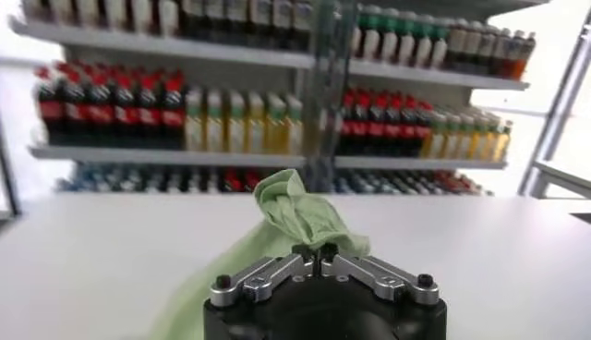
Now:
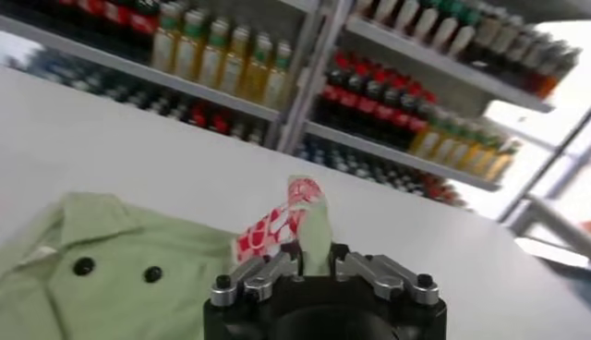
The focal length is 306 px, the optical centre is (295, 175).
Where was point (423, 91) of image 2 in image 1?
[417, 101]
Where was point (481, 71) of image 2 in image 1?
[461, 72]
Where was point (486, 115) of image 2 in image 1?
[471, 103]
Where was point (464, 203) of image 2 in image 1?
[481, 187]
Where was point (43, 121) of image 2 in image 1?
[179, 230]
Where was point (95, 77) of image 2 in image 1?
[134, 174]
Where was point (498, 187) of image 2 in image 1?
[506, 163]
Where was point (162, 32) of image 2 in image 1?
[190, 120]
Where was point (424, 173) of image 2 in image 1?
[437, 171]
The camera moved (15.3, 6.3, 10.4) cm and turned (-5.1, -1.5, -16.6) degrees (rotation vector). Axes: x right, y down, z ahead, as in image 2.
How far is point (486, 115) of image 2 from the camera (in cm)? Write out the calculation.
In image 1: (471, 103)
Lens distortion: small
Corrected for the turn = (471, 103) rotated by (5.1, 1.5, 16.6) degrees = (503, 130)
Shift in x = 503 - 486 = 17 px
Pixels from centre = 503 - 295 = 208 px
Depth = (focal length * move right - pixels from centre * move ahead) / shift = (306 * 15.3 - 208 * 10.4) / 17 = (4681.8 - 2163.2) / 17 = 2518.6 / 17 = 148.2 cm
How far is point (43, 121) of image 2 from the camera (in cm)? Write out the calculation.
In image 1: (179, 230)
Lens distortion: small
Corrected for the turn = (179, 230) rotated by (5.1, 1.5, 16.6) degrees = (182, 169)
Shift in x = 182 - 43 = 139 px
Pixels from centre = 182 - 295 = -113 px
Depth = (focal length * move right - pixels from centre * move ahead) / shift = (306 * 15.3 - (-113) * 10.4) / 139 = (4681.8 - (-1175.2)) / 139 = 5857 / 139 = 42.1 cm
